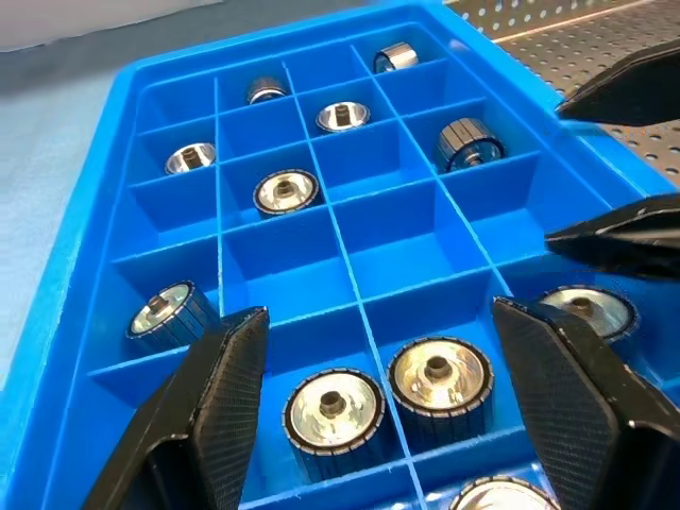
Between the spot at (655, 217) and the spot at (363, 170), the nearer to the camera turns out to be the spot at (655, 217).
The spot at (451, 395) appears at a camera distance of 0.143 meters.
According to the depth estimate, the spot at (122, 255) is 0.205 meters from the camera.
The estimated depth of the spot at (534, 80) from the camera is 0.213 meters.
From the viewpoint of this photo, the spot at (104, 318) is 0.173 meters away.
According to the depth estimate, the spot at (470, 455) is 0.132 meters from the camera.
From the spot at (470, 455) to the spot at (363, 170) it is 0.173 meters.
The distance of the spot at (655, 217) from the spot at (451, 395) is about 0.082 meters.
